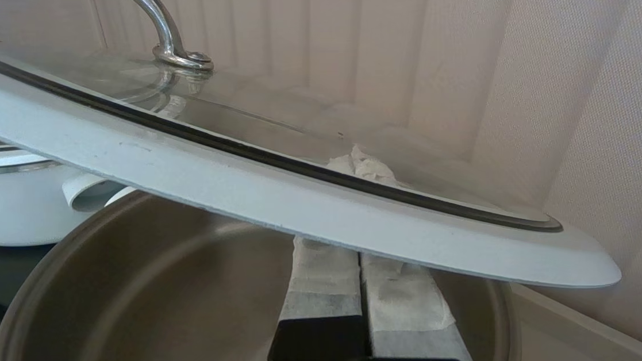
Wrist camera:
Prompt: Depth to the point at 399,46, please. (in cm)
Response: ~37.0 cm

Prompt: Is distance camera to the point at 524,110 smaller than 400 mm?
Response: yes

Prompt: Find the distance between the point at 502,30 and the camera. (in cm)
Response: ~30.1 cm

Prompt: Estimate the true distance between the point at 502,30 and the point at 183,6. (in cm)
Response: ~49.8 cm

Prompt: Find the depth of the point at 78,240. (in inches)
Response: ~11.0 in

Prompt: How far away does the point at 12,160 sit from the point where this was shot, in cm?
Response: ~37.1 cm

